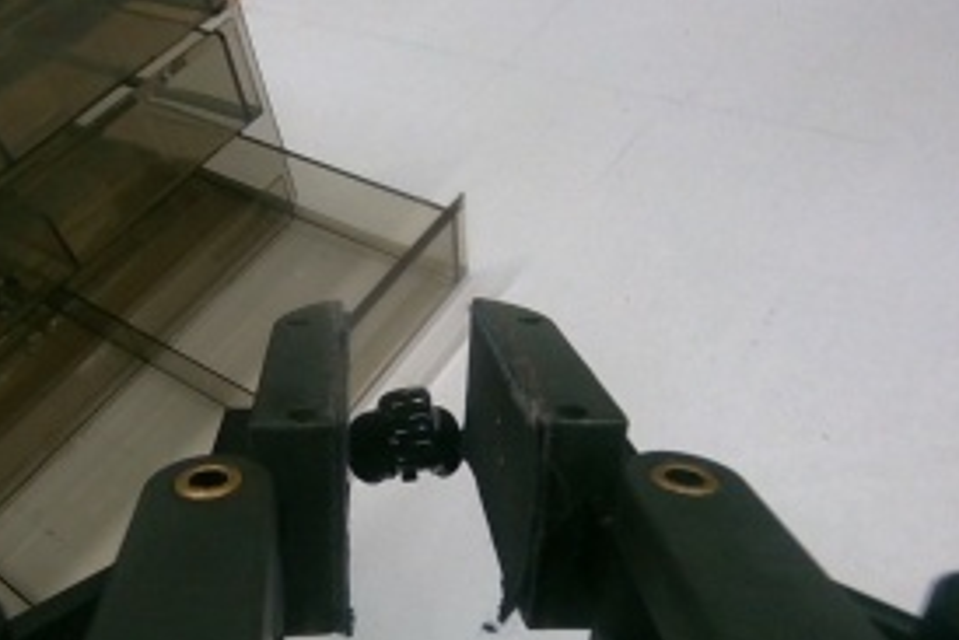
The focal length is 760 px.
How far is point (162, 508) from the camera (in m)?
0.07
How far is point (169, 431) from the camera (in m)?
0.22
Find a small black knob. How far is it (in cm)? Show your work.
Position in the image: (407, 435)
Edges: (406, 389), (406, 480)
Apparent size = 480 - 389 = 91 px
True size ≈ 1.2 cm
Distance from the camera = focal length * true size / apparent size = 760 * 1.2 / 91 = 10.0 cm
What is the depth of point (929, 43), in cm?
26.6
